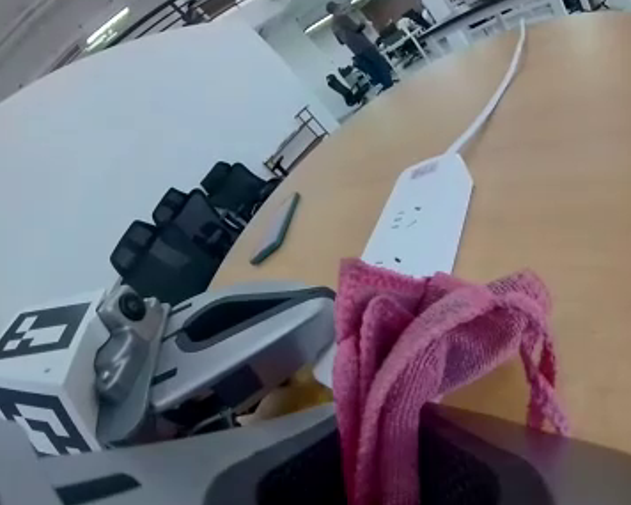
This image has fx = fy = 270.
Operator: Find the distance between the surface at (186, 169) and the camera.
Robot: 253.7 cm
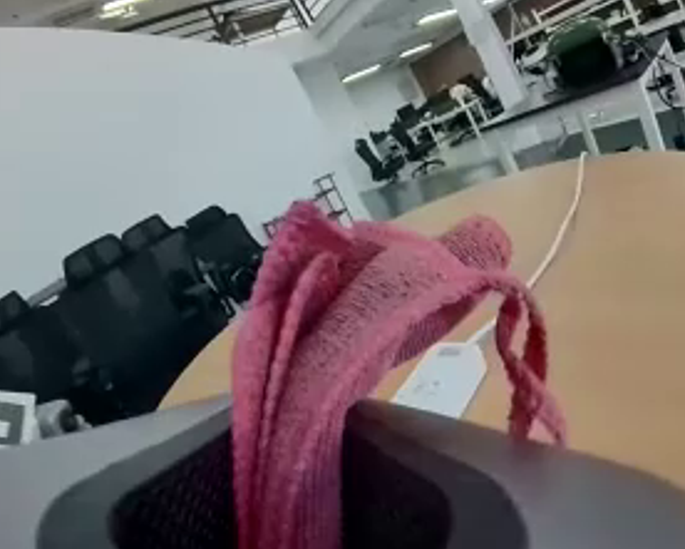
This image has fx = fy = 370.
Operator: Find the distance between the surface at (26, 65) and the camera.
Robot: 193.7 cm
